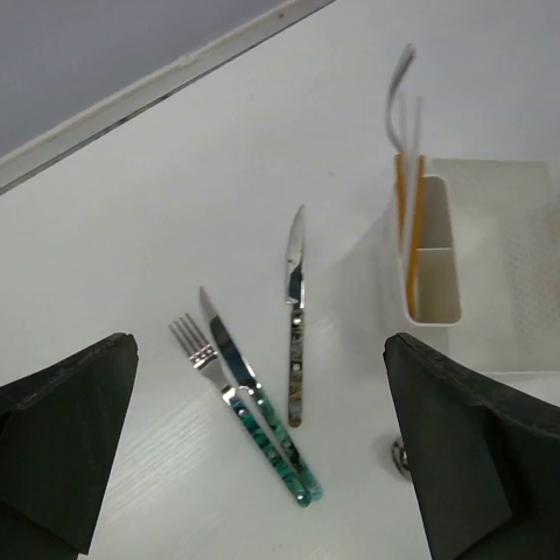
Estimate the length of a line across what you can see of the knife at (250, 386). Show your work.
Actual span ≈ 22.2 cm
Opposite edges: (199, 300), (317, 499)
Apparent span = √((317 − 199)² + (499 − 300)²) = 231 px
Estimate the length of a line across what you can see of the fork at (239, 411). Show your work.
Actual span ≈ 21.5 cm
Opposite edges: (178, 319), (303, 507)
Apparent span = √((303 − 178)² + (507 − 319)²) = 226 px
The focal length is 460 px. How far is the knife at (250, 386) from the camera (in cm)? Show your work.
Depth = focal length × actual span ÷ apparent span = 460 × 22.2 ÷ 231 = 44.2 cm
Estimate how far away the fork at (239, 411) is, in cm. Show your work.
Depth = focal length × actual span ÷ apparent span = 460 × 21.5 ÷ 226 = 43.8 cm
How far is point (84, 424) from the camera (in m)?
0.11
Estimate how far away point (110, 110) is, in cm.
53.2
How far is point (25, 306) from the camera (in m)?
0.46
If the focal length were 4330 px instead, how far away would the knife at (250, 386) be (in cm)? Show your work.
Depth = focal length × actual span ÷ apparent span = 4330 × 22.2 ÷ 231 = 416.1 cm
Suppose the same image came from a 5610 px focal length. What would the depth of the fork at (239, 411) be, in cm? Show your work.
Depth = focal length × actual span ÷ apparent span = 5610 × 21.5 ÷ 226 = 533.7 cm
